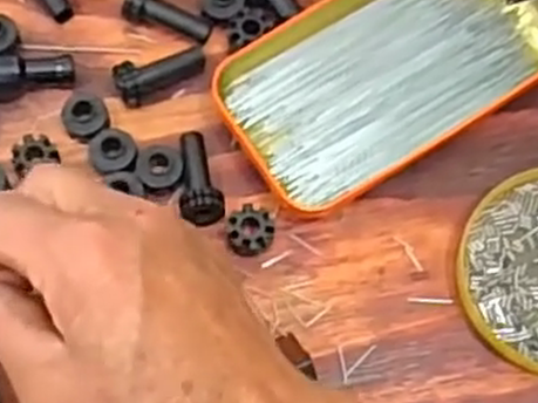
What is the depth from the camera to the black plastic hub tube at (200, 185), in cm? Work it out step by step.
Edges: (199, 133), (199, 227)
Actual span parallel to the image plane ≈ 3.8 cm
Span in pixels = 227 - 133 = 94 px
Focal length ≈ 910 px
Depth = focal length × actual span / span in pixels = 910 × 3.8 / 94 = 36.8 cm
